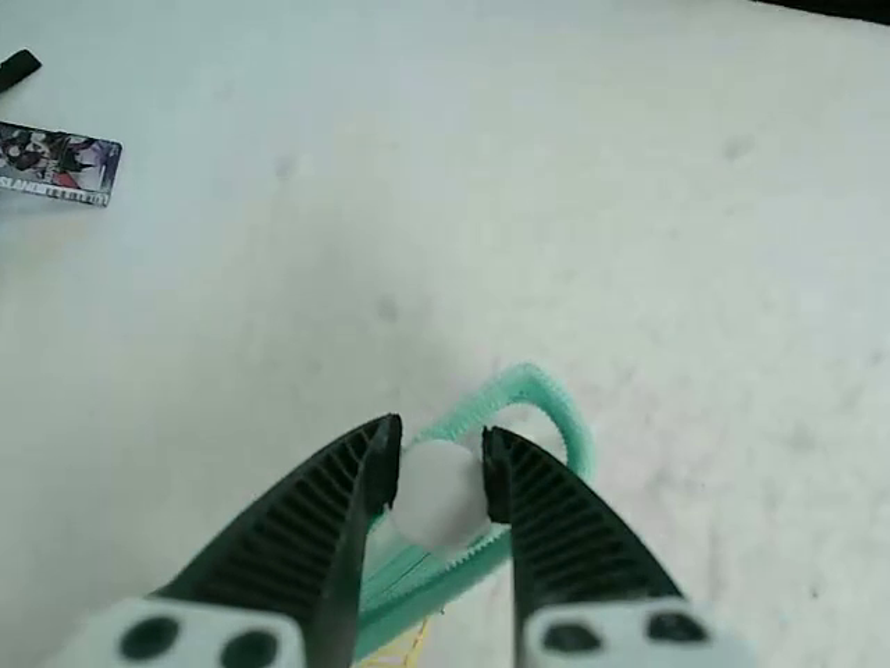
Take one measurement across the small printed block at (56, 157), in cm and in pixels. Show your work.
True size ≈ 4.6 cm
Opposite edges: (50, 196), (62, 130)
Size in the image = √((62 - 50)² + (196 - 130)²) = 67 px
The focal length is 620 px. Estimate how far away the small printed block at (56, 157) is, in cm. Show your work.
Depth = focal length × true size / size in the image = 620 × 4.6 / 67 = 42.6 cm
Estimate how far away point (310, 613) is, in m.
0.079
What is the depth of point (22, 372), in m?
0.388
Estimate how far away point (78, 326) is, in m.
0.391
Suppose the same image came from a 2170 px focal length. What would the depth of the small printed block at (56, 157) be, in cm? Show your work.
Depth = focal length × true size / size in the image = 2170 × 4.6 / 67 = 149.0 cm
